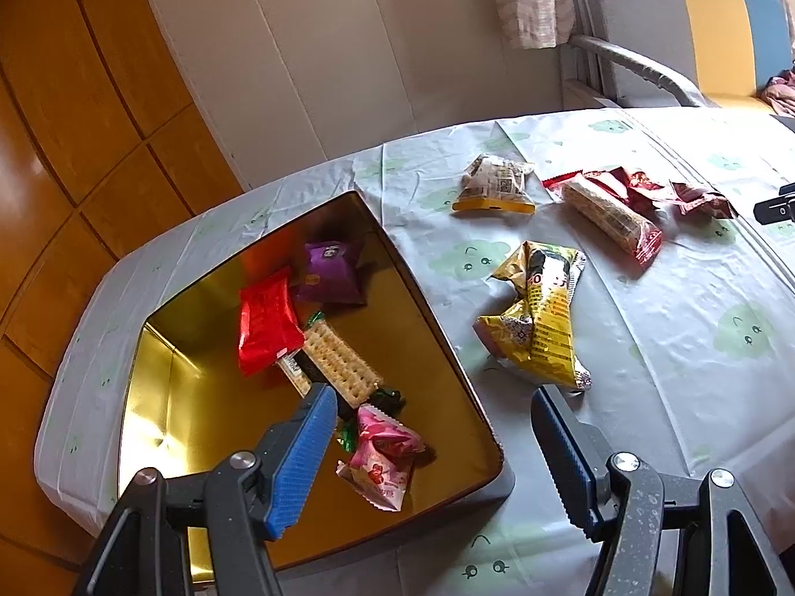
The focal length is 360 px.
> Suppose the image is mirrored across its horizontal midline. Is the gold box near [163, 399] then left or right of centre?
Left.
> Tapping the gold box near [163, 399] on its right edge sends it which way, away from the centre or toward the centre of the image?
Away from the centre.
